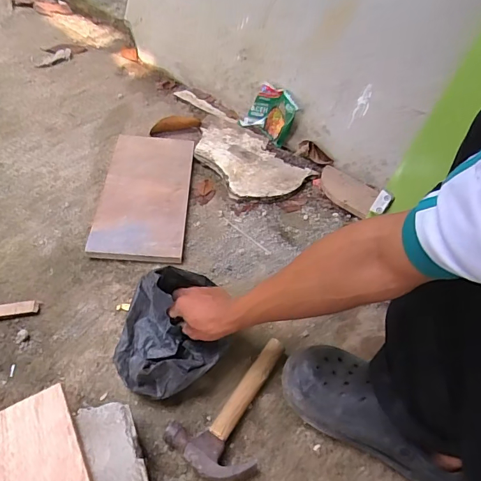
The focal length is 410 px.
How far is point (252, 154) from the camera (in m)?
0.94
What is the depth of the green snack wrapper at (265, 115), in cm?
98.6
